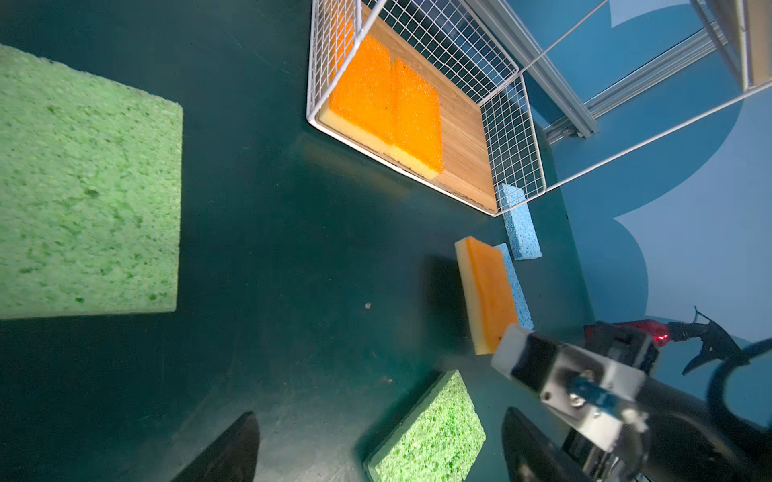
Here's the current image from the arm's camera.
So, the blue sponge at (526, 317) or the orange sponge at (491, 310), which would you say is closer to the gripper's fingertips?
The orange sponge
Is the green sponge at (89, 136) right or left of the gripper's fingertips from this viewpoint?
Left
Should the gripper go up or down in the frame to retreat from the green sponge at (89, 136)?
Down
When the green sponge at (89, 136) is moved over to the blue sponge at (526, 317), does it end up farther from the camera or closer to it?
Farther
